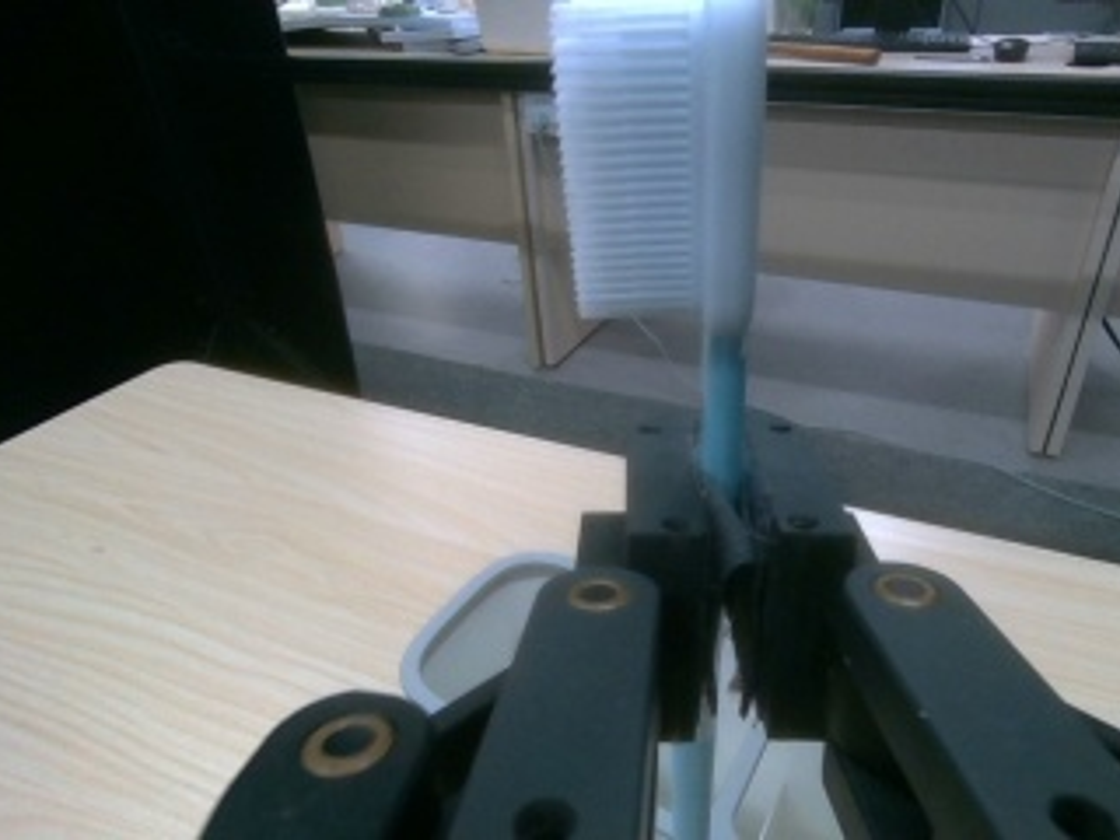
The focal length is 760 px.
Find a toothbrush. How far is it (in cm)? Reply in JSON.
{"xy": [659, 61], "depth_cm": 7.6}
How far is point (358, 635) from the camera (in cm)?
39.7
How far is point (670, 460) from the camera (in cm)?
9.3
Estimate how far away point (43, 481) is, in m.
0.53
